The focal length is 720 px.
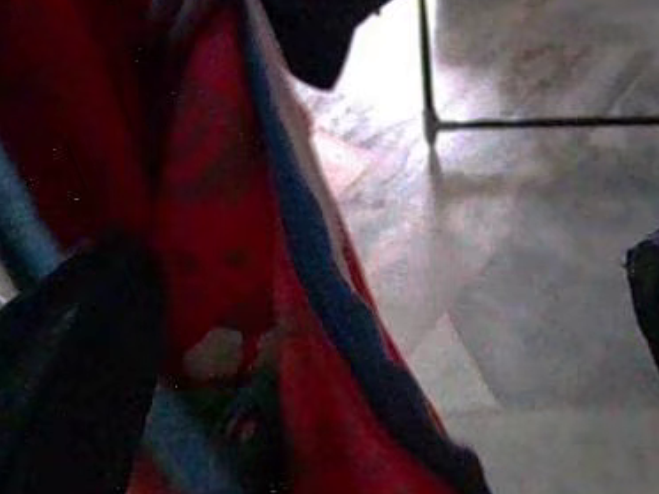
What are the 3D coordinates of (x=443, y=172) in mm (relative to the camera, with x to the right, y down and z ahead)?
(182, -119, 1137)

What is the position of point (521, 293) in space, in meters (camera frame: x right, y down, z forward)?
(0.250, 0.060, 0.933)

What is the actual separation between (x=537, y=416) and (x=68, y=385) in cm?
80.7

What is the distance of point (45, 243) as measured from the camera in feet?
0.351

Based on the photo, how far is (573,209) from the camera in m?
1.007

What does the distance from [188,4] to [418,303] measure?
87.5 cm

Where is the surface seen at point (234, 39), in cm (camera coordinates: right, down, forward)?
(-1.5, -3.2, 11.1)

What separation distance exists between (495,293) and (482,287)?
2.0cm

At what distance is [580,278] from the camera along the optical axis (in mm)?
924

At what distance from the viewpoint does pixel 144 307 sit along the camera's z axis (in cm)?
9.1

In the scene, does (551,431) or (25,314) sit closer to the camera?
(25,314)

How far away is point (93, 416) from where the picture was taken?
74 mm

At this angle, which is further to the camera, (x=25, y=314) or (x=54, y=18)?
(x=54, y=18)

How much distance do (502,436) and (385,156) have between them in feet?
1.811

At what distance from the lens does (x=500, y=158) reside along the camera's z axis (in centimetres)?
112.5

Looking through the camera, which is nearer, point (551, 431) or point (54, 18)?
point (54, 18)

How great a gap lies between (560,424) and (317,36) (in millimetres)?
500

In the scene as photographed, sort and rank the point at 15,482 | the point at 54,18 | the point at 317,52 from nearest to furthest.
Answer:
the point at 15,482
the point at 54,18
the point at 317,52

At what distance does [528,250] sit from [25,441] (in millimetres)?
963

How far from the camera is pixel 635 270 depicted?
99 millimetres

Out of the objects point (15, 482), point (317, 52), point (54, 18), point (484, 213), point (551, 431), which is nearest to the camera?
point (15, 482)

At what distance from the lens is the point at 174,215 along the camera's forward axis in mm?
118

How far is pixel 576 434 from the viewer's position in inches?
30.93
